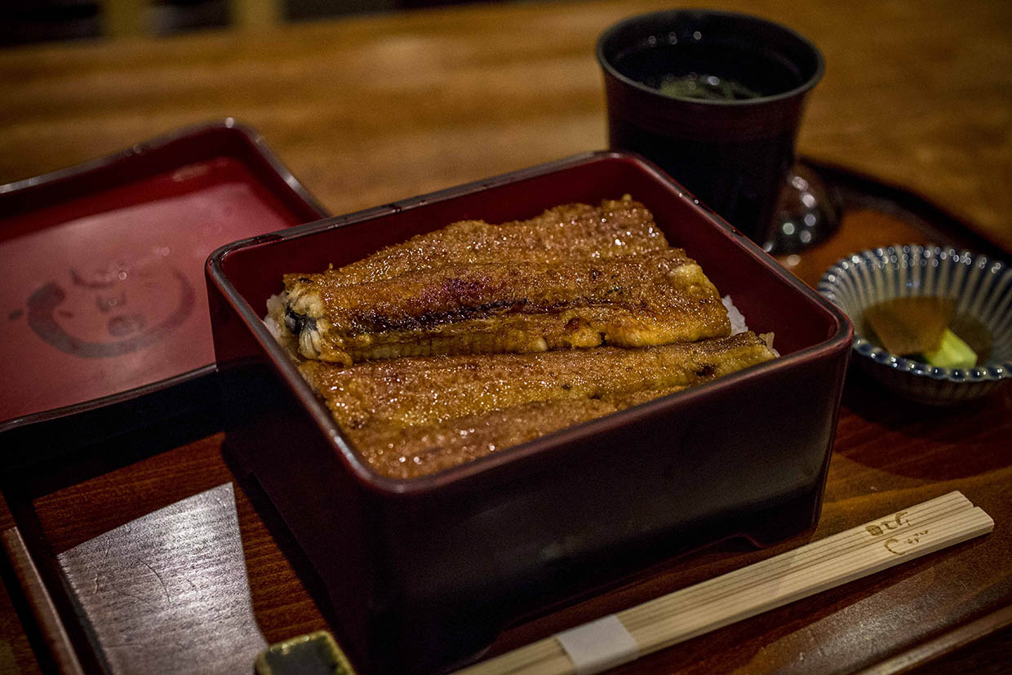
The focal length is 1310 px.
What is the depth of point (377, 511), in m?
0.316
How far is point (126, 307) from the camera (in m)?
0.467
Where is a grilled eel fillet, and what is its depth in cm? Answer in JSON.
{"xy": [517, 380], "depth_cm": 36.1}
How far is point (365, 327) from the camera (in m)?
0.372
